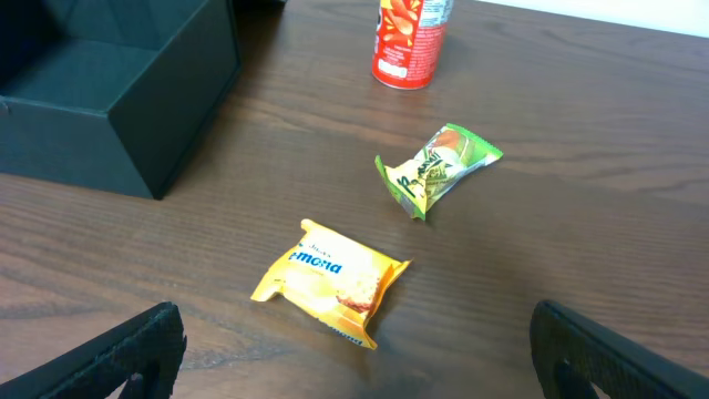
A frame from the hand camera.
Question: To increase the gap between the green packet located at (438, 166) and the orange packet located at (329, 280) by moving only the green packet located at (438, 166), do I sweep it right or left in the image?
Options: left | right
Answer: right

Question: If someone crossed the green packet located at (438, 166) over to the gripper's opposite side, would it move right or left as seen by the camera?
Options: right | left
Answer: left

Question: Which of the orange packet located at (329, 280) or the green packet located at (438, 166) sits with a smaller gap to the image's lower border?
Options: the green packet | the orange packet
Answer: the orange packet

